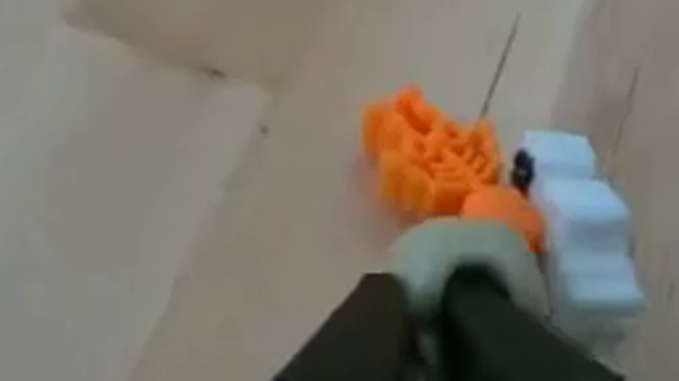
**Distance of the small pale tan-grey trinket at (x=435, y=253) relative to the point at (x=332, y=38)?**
6.3 centimeters.

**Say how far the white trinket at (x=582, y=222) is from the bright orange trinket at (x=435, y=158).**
2.5 centimeters.

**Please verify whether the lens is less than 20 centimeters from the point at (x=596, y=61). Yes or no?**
Yes.

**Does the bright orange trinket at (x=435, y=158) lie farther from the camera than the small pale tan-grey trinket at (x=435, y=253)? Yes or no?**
Yes.

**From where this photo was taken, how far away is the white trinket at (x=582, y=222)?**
11.7 centimeters.

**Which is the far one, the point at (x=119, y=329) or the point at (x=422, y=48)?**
The point at (x=422, y=48).

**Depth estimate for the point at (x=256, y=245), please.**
13.3 centimeters.

